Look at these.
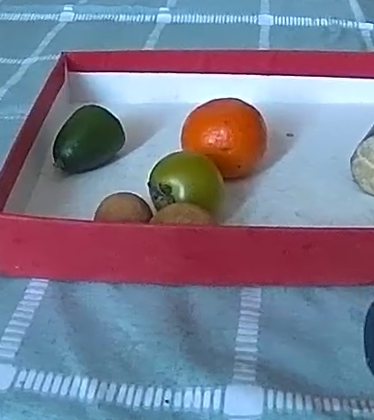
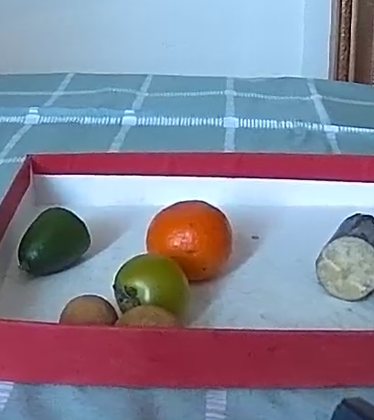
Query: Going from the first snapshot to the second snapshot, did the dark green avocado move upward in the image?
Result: no
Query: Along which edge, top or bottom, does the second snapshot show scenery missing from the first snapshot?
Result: top
